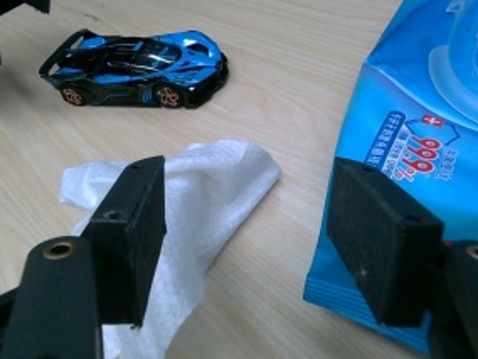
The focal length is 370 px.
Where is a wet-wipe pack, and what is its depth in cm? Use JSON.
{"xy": [456, 123], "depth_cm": 12.4}
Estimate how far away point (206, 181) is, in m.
0.180
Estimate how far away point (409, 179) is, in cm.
10.9
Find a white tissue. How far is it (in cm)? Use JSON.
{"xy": [221, 177], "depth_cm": 18.4}
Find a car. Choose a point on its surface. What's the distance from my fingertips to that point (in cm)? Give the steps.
Where the fingertips would meet: pixel (240, 178), depth ≈ 11.2 cm
Car: pixel (165, 69), depth ≈ 26.7 cm
Ahead = object depth − fingertip depth = 26.7 − 11.2 = 15.5 cm
Right of the fingertips ≈ -4.2 cm
Down from the fingertips ≈ -7.0 cm
Distance = √(ahead² + right² + down²) = √(15.5² + (-4.2)² + (-7.0)²) = 17.5 cm
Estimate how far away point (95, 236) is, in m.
0.070
